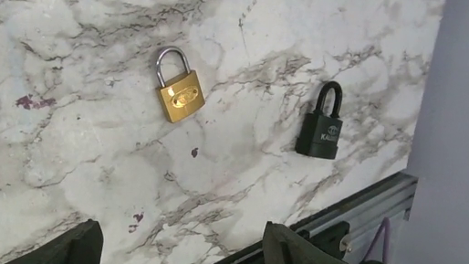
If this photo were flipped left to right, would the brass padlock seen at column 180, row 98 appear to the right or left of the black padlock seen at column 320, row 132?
right

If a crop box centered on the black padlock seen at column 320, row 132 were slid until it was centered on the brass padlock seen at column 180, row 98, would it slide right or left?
left

